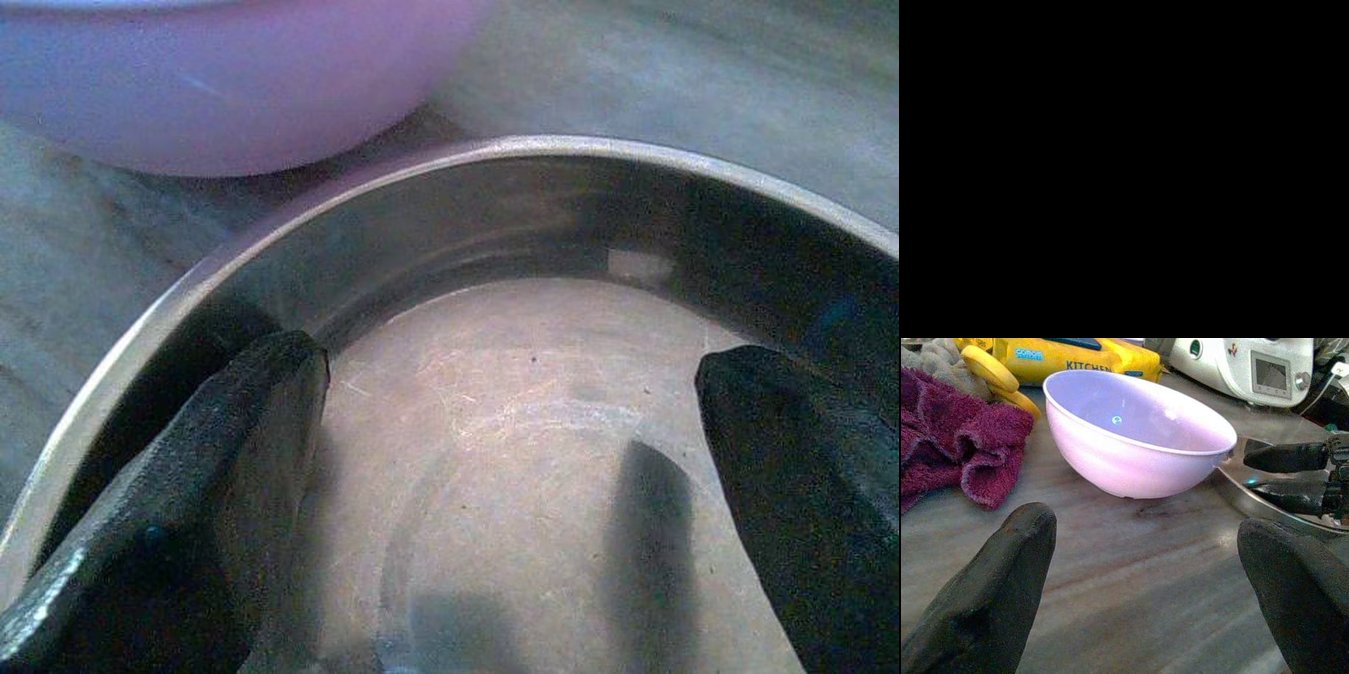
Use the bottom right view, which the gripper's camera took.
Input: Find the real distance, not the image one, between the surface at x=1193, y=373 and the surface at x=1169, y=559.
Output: It comes to 0.548 m.
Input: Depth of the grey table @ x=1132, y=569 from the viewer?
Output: The depth is 0.163 m.
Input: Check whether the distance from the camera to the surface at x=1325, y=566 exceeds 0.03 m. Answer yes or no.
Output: Yes.
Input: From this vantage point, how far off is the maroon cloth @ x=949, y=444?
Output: Looks like 0.177 m.
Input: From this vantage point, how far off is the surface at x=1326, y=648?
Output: It's 0.061 m away.
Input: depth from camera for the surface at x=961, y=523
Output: About 0.157 m.
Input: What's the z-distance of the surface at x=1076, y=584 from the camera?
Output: It's about 0.147 m away.
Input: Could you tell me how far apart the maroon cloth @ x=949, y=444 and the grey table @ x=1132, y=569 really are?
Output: I'd say 0.137 m.
